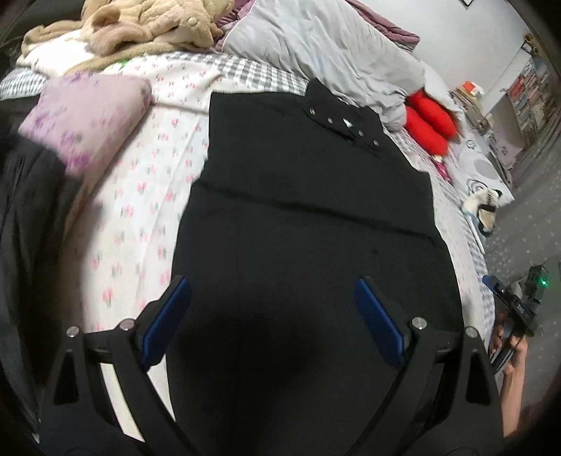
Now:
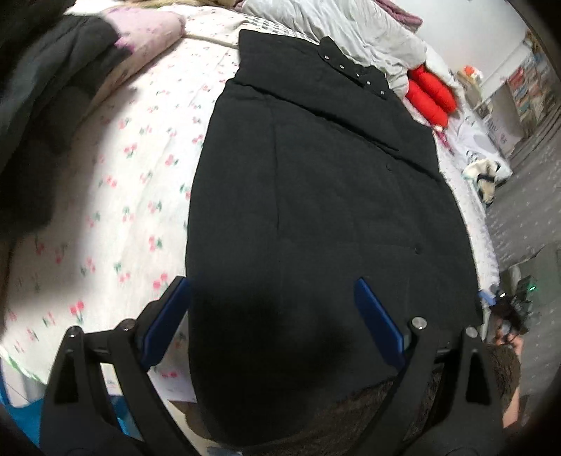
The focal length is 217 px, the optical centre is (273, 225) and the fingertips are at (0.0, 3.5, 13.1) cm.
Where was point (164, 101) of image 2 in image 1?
[129, 225]
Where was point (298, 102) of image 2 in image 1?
[271, 199]
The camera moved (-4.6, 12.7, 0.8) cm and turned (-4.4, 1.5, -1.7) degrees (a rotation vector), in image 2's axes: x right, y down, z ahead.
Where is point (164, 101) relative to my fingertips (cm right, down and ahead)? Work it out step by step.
In image 1: (129, 225)
Lens distortion: too large to triangulate
Depth by eye ≈ 20.3 cm
Right of the camera ≈ -13.0 cm
Down from the camera ≈ -14.8 cm
From the fingertips = (right, down, depth) - fingertips = (-13.0, -14.8, 20.3) - (0.0, 3.5, 13.1) = (-13.0, -18.3, 7.2) cm
Between the fingers? no
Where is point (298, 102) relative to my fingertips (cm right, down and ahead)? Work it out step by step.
In image 1: (271, 199)
Lens distortion: too large to triangulate
Depth by eye ≈ 27.3 cm
Right of the camera ≈ 3.6 cm
Down from the camera ≈ -17.6 cm
From the fingertips = (right, down, depth) - fingertips = (3.6, -17.6, 27.3) - (0.0, 3.5, 13.1) = (3.6, -21.1, 14.2) cm
Between the fingers? no
